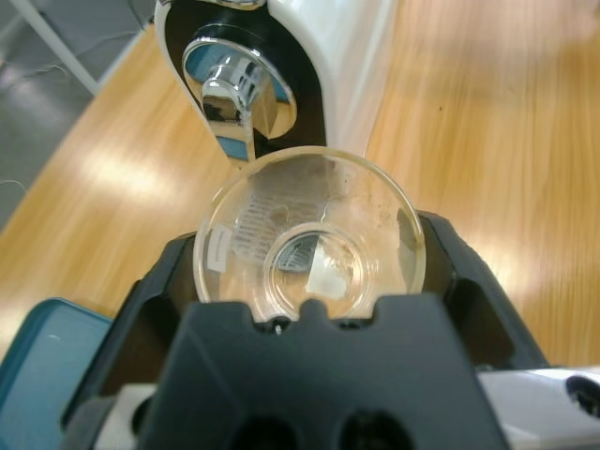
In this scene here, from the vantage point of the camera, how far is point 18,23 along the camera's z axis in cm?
201.1

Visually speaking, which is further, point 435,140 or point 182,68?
point 435,140

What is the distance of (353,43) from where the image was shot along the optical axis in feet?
0.525

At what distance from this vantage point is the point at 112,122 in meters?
0.400

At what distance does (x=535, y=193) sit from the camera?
29.3cm

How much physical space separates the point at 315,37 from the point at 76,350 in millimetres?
355

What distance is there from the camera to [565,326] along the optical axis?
0.812ft

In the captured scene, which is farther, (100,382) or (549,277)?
(549,277)

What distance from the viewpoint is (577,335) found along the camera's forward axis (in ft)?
0.800

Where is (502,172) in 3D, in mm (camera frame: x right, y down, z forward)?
(216, -78, 305)

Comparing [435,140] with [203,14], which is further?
[435,140]

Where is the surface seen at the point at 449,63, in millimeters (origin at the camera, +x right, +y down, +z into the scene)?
(191, -239, 367)

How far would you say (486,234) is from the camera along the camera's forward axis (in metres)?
0.284

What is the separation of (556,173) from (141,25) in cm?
246.0

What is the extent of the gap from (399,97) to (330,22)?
0.869 ft

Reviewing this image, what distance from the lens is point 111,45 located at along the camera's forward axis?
1792mm

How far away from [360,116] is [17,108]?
243.7 cm
